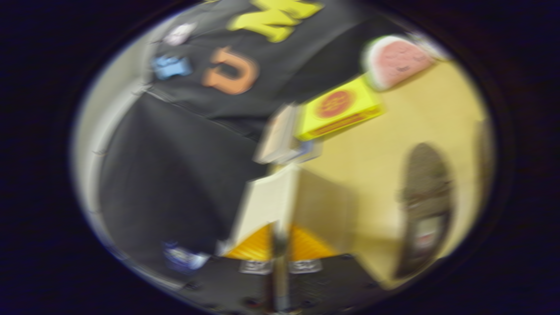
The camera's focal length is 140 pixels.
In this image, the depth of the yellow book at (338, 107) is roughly three hundred sixty-seven millimetres.
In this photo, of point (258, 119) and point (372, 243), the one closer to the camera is point (372, 243).
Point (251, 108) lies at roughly eight hundred forty-five millimetres from the camera.
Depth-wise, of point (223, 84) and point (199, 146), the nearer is point (223, 84).
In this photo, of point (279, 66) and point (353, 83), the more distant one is point (279, 66).
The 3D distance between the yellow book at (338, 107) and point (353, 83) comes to one hundred thirty-three millimetres.
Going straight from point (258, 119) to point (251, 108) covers ninety-seven millimetres.
